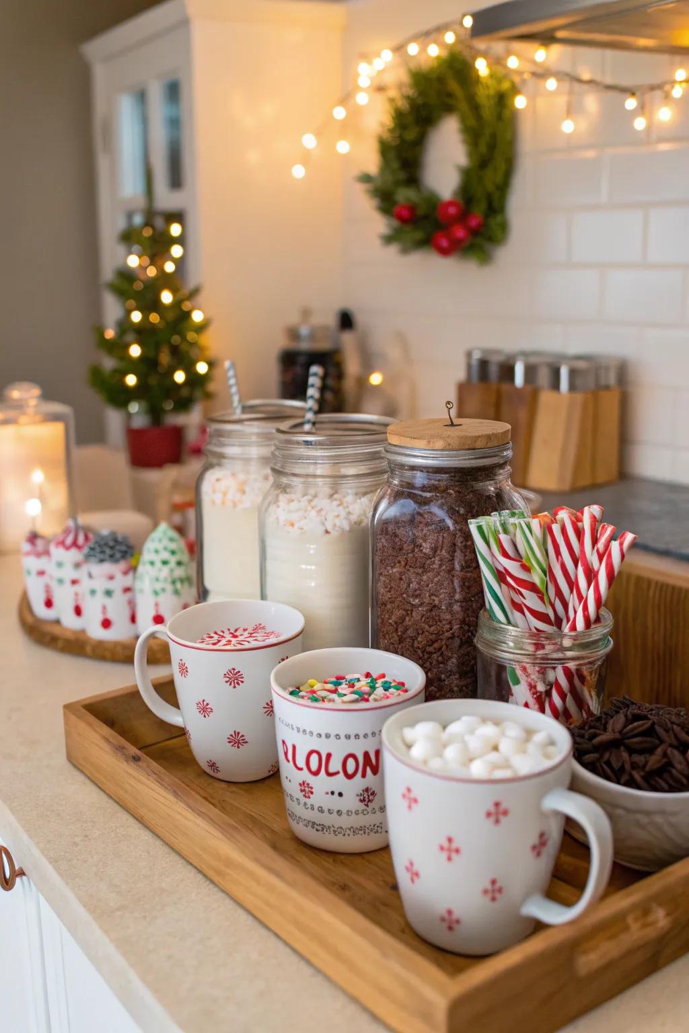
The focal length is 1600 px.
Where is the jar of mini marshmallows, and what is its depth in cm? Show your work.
Position in the image: (322, 525)
Endpoints: (316, 647), (328, 415)
Span in pixels = √((328 − 316)² + (647 − 415)²) = 232 px
Real span ≈ 15.9 cm
Depth = focal length × real span ÷ span in pixels = 1600 × 15.9 ÷ 232 = 109.7 cm
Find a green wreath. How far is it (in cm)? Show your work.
Position in the image: (478, 177)
Endpoints: (436, 250), (461, 52)
Span in pixels = √((461 − 436)² + (250 − 52)²) = 200 px
Real span ≈ 26.7 cm
Depth = focal length × real span ÷ span in pixels = 1600 × 26.7 ÷ 200 = 213.6 cm
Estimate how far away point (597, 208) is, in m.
1.974
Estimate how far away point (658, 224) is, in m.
1.879
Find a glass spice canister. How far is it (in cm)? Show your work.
Position in the image: (437, 545)
Endpoints: (426, 697), (449, 406)
Span in pixels = √((449 − 426)² + (697 − 406)²) = 292 px
Real span ≈ 18.6 cm
Depth = focal length × real span ÷ span in pixels = 1600 × 18.6 ÷ 292 = 101.9 cm
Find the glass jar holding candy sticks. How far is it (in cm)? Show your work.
Position in the image: (548, 608)
Endpoints: (544, 712), (556, 510)
Span in pixels = √((556 − 544)² + (712 − 510)²) = 202 px
Real span ≈ 12.4 cm
Depth = focal length × real span ÷ span in pixels = 1600 × 12.4 ÷ 202 = 98.2 cm
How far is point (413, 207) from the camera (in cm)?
219.9
